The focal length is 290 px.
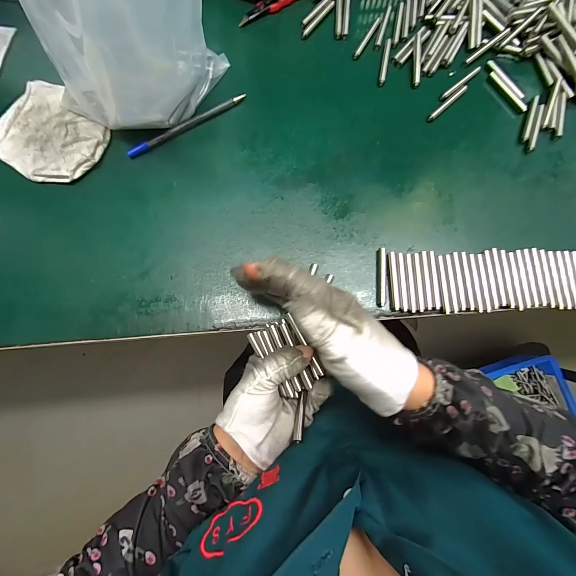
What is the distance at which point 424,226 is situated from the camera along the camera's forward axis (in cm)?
29.8

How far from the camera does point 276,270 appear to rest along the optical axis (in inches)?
7.86

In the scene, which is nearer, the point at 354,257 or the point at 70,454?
the point at 354,257

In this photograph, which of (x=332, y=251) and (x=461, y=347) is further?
(x=461, y=347)

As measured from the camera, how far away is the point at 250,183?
0.309 m

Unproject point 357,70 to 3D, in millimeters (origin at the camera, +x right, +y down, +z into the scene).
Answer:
(81, -253, 336)

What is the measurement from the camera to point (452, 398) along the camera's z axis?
0.649ft

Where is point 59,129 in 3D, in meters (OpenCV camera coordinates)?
(-0.242, -0.168, 0.307)

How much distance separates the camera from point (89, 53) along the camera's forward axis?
248 millimetres

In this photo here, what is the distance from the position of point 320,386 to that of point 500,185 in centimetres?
29.0

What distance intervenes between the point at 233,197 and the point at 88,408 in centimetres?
199.9

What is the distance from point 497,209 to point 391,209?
0.372 ft

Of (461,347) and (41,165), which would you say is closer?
(41,165)

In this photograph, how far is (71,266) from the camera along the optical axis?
0.955 ft

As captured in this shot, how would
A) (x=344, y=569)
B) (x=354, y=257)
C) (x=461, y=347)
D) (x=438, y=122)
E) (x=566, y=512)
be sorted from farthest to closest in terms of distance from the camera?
1. (x=461, y=347)
2. (x=438, y=122)
3. (x=354, y=257)
4. (x=566, y=512)
5. (x=344, y=569)

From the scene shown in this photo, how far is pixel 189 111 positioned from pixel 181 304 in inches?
8.29

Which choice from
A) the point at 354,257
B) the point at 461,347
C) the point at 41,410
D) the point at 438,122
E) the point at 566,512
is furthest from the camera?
the point at 41,410

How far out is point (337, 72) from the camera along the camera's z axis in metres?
0.337

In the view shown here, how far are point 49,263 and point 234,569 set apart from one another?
1.003ft

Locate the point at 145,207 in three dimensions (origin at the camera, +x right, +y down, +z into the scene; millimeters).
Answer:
(-150, -84, 305)

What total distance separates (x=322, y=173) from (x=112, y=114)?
0.216 meters

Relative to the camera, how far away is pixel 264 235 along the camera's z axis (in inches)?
11.72

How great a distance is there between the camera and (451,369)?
0.707 ft
